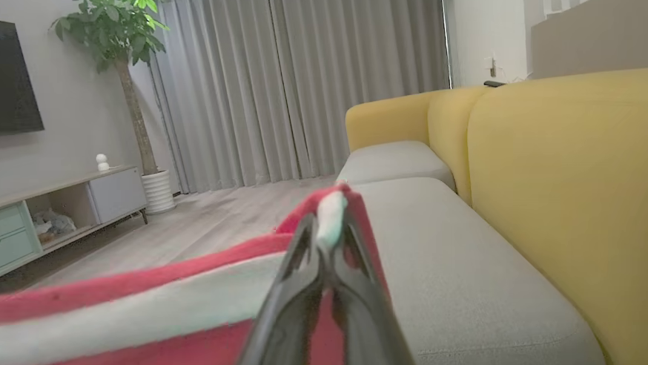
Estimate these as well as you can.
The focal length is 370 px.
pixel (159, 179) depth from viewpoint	321.6 centimetres
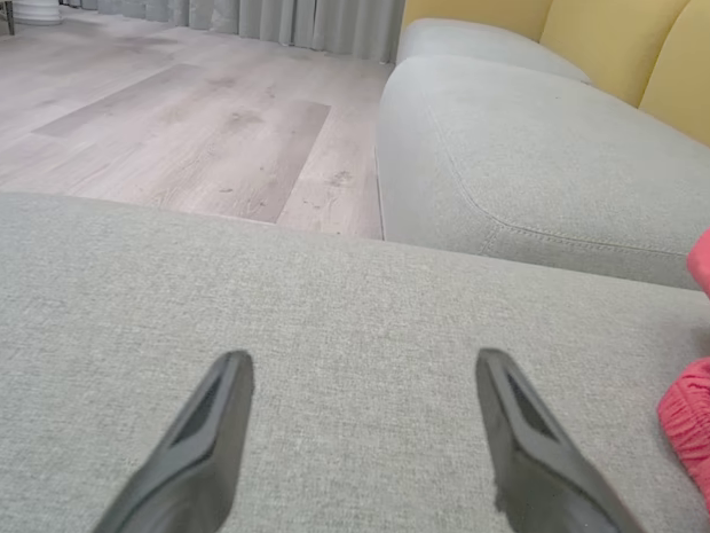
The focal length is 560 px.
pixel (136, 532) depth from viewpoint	6.6 centimetres
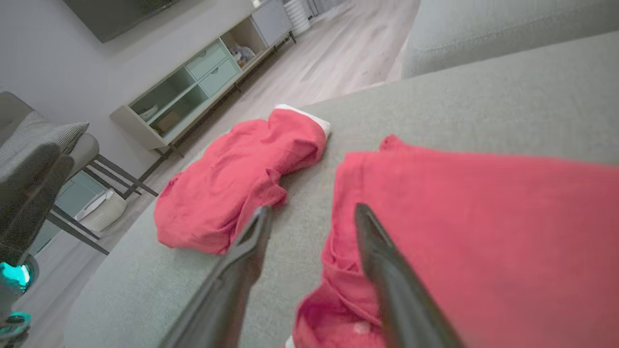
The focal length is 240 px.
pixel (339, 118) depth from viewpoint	28.9 centimetres
